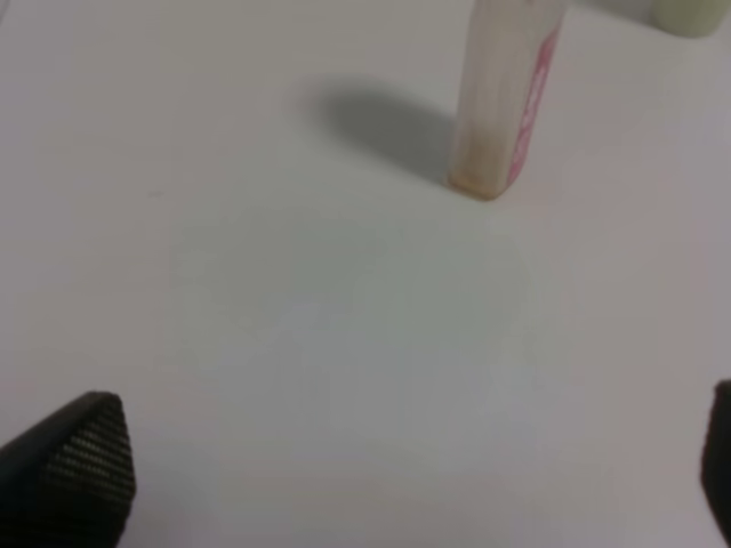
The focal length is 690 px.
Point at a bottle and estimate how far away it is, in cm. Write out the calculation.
Position in the image: (503, 103)
Endpoints: (460, 83), (540, 105)
Size in the image = sqrt((540 - 460)^2 + (105 - 83)^2) = 83 px
True size: about 4.1 cm
Depth = focal length * true size / size in the image = 690 * 4.1 / 83 = 34.1 cm
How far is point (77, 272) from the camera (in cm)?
34.4
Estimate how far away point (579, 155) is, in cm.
40.0
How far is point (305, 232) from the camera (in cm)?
36.1
